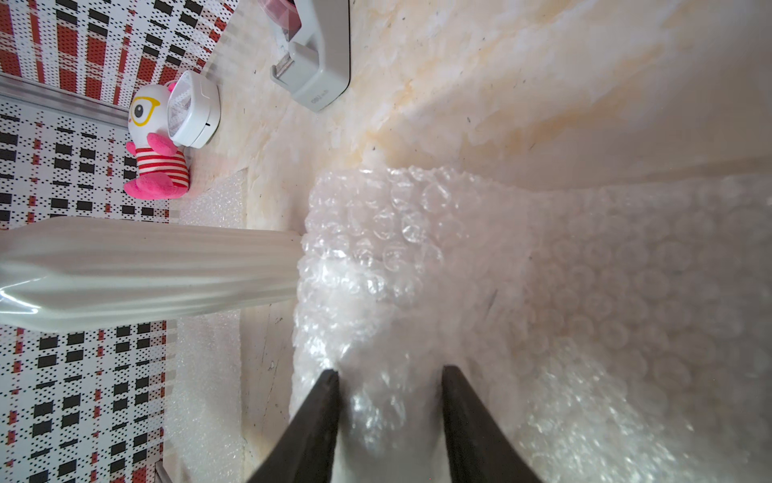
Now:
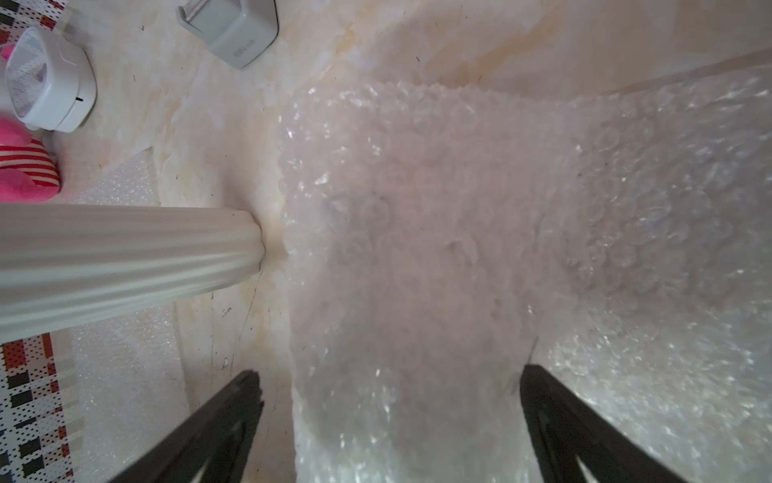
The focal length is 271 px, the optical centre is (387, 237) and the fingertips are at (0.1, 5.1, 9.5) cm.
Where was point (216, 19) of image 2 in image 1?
[299, 74]
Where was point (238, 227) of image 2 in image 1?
[293, 252]
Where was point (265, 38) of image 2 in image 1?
[337, 89]
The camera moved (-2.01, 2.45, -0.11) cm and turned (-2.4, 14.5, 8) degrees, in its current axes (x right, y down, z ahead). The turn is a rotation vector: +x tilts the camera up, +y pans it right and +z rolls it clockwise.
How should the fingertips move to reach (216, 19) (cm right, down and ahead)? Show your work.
Same point in image 1: (299, 74)
Lens distortion: small
With the camera's turn undone = (299, 74) rotated by (2.4, -14.5, -8) degrees = (182, 55)
Parallax in y = 55 − 19 = 36 px
Pixels from centre = 55 − 237 = -182 px
Depth = (focal length × move down − pixels from centre × move ahead) ÷ parallax = (271 × 2.45 − (-182) × (-0.11)) ÷ 36 = (663.95 − 20.02) ÷ 36 = 643.93 ÷ 36 = 17.9 cm
Right of the camera ≈ -11.3 cm
Down from the camera ≈ -13.5 cm
Offset = (right, down, depth) − fingertips = (-11.3, -13.5, 17.9) − (0.1, 5.1, 9.5) = (-11.4, -18.6, 8.4) cm
Between the fingers? no
